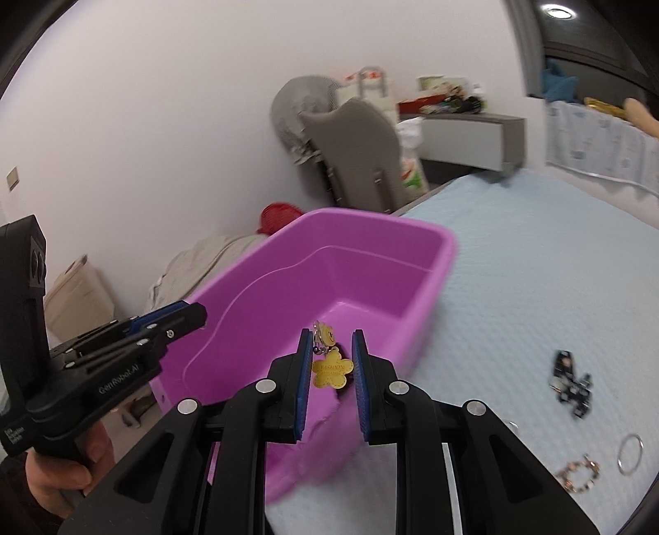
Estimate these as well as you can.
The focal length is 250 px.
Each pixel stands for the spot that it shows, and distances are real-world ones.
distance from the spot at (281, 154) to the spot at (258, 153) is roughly 13 cm
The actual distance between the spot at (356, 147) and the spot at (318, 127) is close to 17 cm.
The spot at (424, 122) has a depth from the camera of 82 cm.
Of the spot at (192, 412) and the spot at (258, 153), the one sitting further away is the spot at (258, 153).
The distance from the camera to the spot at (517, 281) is 41 cm.
